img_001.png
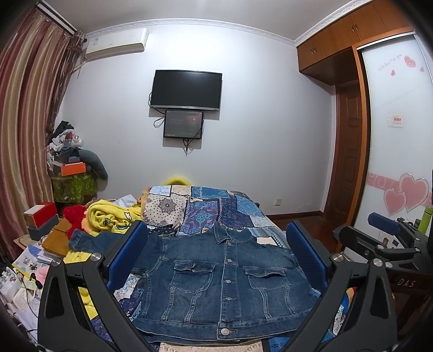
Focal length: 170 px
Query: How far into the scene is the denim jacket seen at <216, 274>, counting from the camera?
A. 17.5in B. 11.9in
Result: A
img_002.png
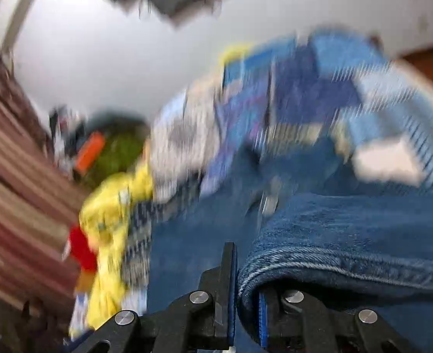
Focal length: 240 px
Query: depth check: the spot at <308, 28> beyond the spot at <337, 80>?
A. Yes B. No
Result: A
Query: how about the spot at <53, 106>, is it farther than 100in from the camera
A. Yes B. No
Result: B
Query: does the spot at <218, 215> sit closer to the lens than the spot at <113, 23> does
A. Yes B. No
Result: A
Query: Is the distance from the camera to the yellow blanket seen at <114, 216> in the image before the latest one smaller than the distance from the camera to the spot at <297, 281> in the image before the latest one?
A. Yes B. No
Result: B
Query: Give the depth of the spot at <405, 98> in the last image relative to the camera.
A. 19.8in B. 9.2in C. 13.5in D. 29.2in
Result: C
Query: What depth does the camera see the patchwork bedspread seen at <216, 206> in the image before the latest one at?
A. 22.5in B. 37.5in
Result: B
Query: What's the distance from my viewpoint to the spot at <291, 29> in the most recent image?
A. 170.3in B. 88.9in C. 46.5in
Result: C
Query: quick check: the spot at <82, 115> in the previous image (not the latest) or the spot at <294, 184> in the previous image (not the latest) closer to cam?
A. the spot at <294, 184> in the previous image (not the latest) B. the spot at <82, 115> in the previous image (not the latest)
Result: B
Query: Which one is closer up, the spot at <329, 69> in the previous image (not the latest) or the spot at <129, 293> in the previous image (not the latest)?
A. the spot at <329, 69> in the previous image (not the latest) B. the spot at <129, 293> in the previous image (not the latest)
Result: B
